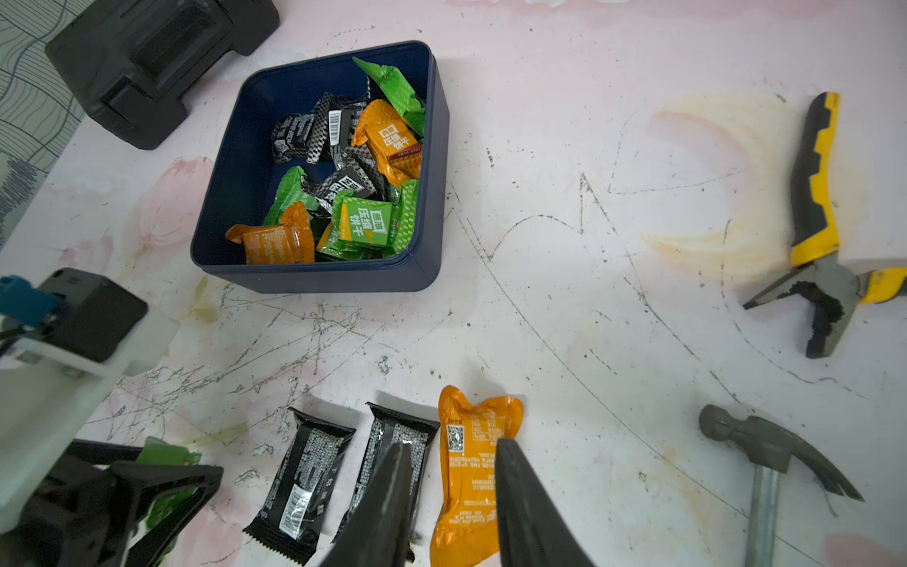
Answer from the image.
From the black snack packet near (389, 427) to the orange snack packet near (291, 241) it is 157 mm.
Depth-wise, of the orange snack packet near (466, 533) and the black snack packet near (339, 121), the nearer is the orange snack packet.
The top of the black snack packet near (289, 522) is 19 mm above the tabletop.
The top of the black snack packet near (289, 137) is 27 mm above the tabletop.
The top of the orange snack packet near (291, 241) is 43 mm above the tabletop.
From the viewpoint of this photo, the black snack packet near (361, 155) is 258 mm away.
